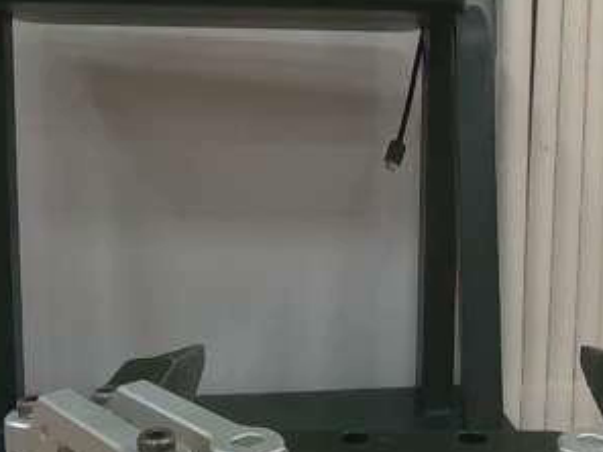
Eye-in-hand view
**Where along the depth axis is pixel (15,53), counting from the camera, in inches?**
I'd estimate 39.7 in.

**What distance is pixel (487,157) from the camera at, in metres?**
Roughly 0.807 m from the viewpoint.

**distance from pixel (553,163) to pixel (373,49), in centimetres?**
Best guess: 28.1 cm.

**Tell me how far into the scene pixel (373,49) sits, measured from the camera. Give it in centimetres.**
Roughly 105.4 cm.

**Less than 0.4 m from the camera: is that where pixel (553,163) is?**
no

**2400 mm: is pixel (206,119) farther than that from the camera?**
no

